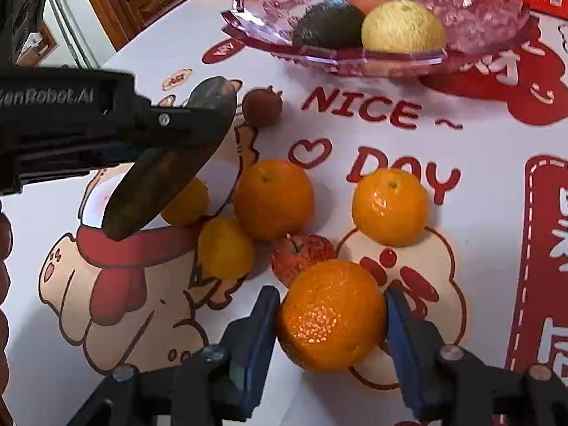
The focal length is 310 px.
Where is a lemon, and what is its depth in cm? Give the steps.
Pixel: (226, 247)
Edges: (204, 223), (241, 279)
Apparent span = √((241 - 204)² + (279 - 223)²) = 67 px
True span ≈ 3.5 cm
Distance from the camera = focal length × true span / apparent span = 310 × 3.5 / 67 = 16.2 cm
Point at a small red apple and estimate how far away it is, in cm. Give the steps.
Pixel: (302, 254)
Edges: (272, 270), (325, 238)
Apparent span = √((325 - 272)² + (270 - 238)²) = 62 px
True span ≈ 3.1 cm
Distance from the camera = focal length × true span / apparent span = 310 × 3.1 / 62 = 15.5 cm
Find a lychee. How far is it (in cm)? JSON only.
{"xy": [262, 107], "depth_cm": 21.5}
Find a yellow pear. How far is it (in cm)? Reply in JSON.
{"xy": [403, 26], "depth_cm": 18.5}
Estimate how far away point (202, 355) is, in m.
0.076
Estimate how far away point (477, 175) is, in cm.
18.6
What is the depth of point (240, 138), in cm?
22.9
